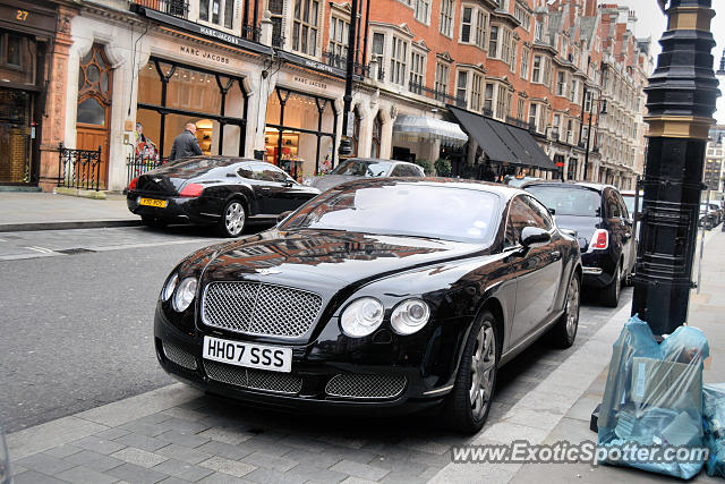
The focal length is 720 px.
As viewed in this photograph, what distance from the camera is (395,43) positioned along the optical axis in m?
34.1

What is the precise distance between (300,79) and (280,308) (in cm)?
2458

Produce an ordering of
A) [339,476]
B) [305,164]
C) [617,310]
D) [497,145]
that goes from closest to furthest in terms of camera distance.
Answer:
[339,476], [617,310], [305,164], [497,145]

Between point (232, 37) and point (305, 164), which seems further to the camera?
point (305, 164)

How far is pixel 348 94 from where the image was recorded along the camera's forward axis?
2273 centimetres

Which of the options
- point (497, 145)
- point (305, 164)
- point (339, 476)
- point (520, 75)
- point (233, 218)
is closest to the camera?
point (339, 476)

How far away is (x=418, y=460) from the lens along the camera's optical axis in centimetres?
385

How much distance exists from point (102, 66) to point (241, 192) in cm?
833

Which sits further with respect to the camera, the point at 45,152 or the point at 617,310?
the point at 45,152

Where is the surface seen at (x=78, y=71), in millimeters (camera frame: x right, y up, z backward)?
(-7274, 4356, -18578)

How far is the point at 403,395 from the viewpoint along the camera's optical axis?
3.80m

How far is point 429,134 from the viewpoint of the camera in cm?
3478

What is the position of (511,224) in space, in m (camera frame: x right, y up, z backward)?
(1.11, 0.13, -5.39)

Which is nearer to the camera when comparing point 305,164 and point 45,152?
point 45,152

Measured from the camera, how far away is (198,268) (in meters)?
4.30

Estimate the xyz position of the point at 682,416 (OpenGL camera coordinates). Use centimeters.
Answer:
(159, -87, -361)

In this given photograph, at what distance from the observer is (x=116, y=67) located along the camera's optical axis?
64.5 ft

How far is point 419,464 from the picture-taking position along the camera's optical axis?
12.5 feet

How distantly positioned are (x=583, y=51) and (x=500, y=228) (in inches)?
2732

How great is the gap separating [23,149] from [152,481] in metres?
16.4

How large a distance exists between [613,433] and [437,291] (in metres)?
1.17

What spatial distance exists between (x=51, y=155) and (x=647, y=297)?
1673 centimetres

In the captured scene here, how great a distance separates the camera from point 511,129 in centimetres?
4803
